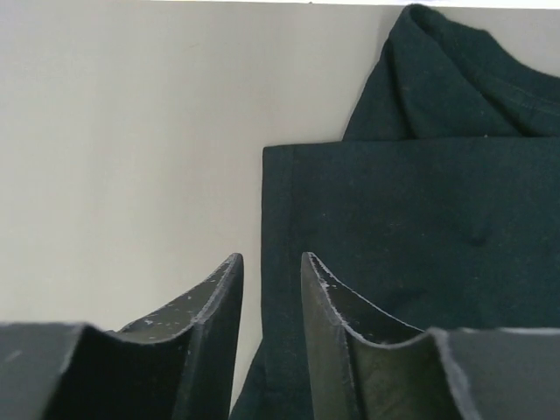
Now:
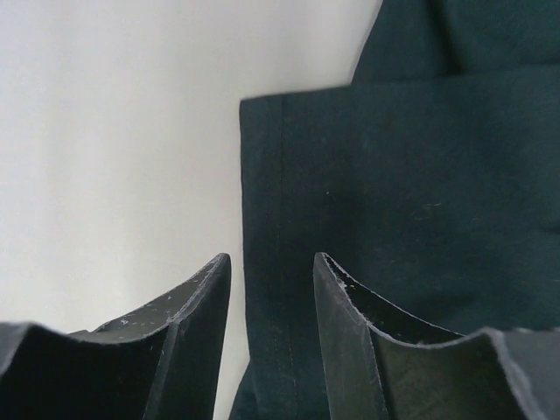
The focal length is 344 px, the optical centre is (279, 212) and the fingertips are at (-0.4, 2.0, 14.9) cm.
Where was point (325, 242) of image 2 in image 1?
[321, 250]
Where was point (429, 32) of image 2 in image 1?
[394, 110]
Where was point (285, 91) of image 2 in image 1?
[296, 142]
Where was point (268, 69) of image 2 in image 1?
[284, 126]
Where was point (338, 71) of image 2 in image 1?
[333, 130]
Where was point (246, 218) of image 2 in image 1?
[264, 232]
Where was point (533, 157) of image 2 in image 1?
[461, 195]
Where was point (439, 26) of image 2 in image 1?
[400, 107]
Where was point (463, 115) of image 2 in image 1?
[416, 165]
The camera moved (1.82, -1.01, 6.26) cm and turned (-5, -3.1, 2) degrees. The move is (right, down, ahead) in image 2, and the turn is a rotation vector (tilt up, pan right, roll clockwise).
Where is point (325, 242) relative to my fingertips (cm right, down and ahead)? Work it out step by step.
In image 1: (321, 250)
Lens distortion: small
With the camera's turn undone = (321, 250) rotated by (5, 3.1, -2) degrees = (341, 218)
Shift in y = 218 - 242 = -24 px
Pixels from centre = 218 - 212 = 6 px
Depth = (focal length * move down - pixels from centre * move ahead) / shift = (344 * (-1.01) - 6 * 6.26) / (-24) = (-347.44 - 37.56) / (-24) = -385 / (-24) = 16.0 cm
Right of the camera = (x - centre x) * depth / focal length = (325 - 279) * 16.0 / 344 = 2.1 cm
Down from the camera = (y - centre y) * depth / focal length = (242 - 212) * 16.0 / 344 = 1.4 cm
Offset = (right, down, depth) - fingertips = (2.1, 1.4, 16.0) - (-0.4, 2.0, 14.9) = (2.5, -0.6, 1.1) cm
Between the fingers? maybe
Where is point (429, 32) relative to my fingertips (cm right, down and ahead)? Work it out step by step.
In image 1: (394, 110)
Lens distortion: small
With the camera's turn undone = (394, 110) rotated by (5, 3.1, -2) degrees = (415, 69)
Shift in y = 69 - 32 = 37 px
Pixels from centre = 69 - 212 = -143 px
Depth = (focal length * move down - pixels from centre * move ahead) / shift = (344 * (-1.01) - (-143) * 6.26) / 37 = (-347.44 - (-895.18)) / 37 = 547.74 / 37 = 14.8 cm
Right of the camera ≈ 6.5 cm
Down from the camera ≈ -7.9 cm
Offset = (right, down, depth) - fingertips = (6.5, -7.9, 14.8) - (-0.4, 2.0, 14.9) = (6.9, -9.9, -0.1) cm
Between the fingers? no
